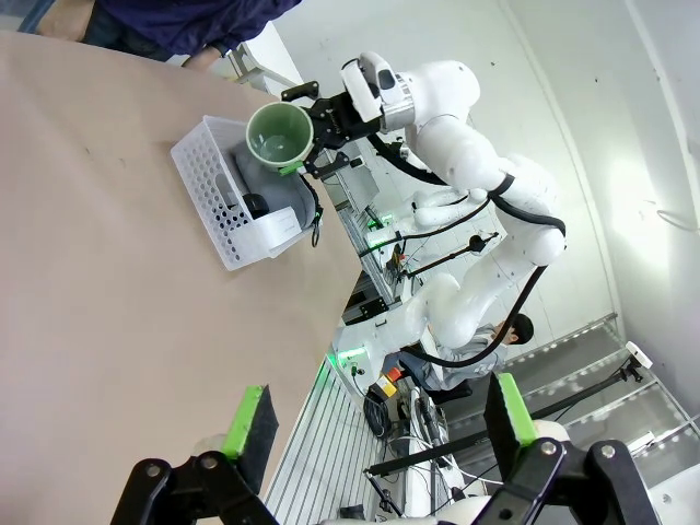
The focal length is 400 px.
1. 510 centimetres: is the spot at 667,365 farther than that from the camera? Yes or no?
no
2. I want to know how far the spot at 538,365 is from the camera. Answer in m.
3.072 metres
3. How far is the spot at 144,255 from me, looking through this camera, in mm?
390 millimetres
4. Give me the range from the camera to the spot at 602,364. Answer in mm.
2724 millimetres
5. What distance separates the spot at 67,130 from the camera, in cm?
32.4 centimetres
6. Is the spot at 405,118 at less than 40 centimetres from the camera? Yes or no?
no
